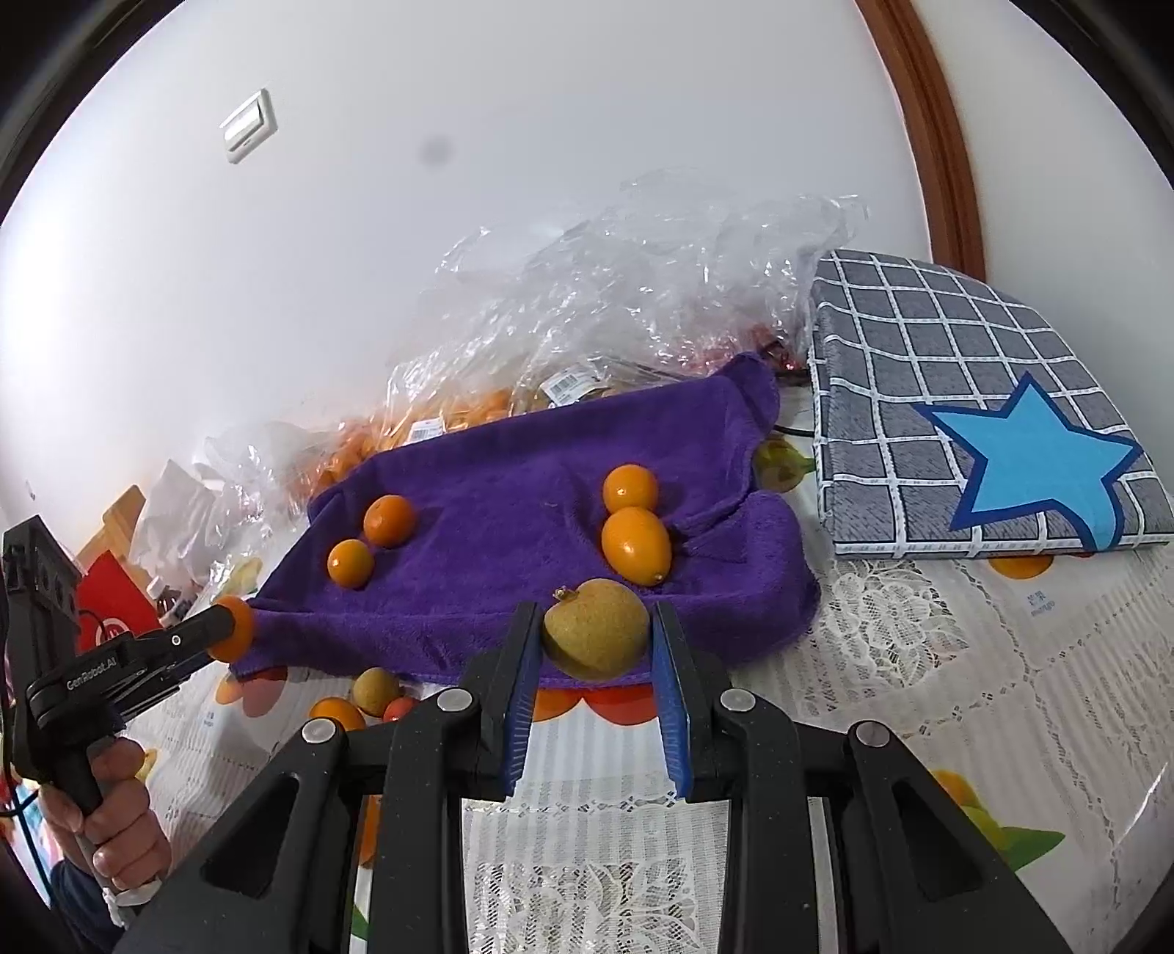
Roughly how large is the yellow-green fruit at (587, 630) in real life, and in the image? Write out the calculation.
Physical size ≈ 2.6 cm
Endpoints: (544, 630), (649, 630)
Size in pixels = 649 - 544 = 105 px
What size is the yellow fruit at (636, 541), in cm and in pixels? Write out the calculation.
Physical size ≈ 3.7 cm
Endpoints: (636, 507), (636, 583)
Size in pixels = 583 - 507 = 76 px
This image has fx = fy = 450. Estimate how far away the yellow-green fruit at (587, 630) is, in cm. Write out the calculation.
Depth = focal length · physical size / size in pixels = 450 · 2.6 / 105 = 11.1 cm
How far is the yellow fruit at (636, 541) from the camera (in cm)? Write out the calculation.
Depth = focal length · physical size / size in pixels = 450 · 3.7 / 76 = 21.9 cm
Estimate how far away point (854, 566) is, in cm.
18.5
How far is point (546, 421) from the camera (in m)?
0.35
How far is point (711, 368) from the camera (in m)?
0.35
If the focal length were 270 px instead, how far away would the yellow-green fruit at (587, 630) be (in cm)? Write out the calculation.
Depth = focal length · physical size / size in pixels = 270 · 2.6 / 105 = 6.7 cm
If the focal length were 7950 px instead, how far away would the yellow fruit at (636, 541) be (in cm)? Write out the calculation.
Depth = focal length · physical size / size in pixels = 7950 · 3.7 / 76 = 387.0 cm
